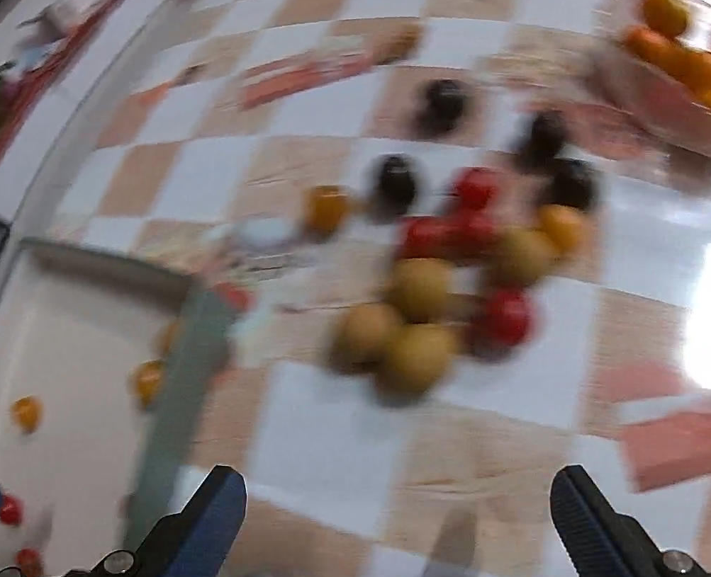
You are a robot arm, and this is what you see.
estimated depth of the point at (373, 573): 14.7 centimetres
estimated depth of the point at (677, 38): 16.8 centimetres
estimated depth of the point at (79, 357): 23.4 centimetres
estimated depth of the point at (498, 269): 16.5 centimetres
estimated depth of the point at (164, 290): 22.3 centimetres
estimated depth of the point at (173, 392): 17.3 centimetres
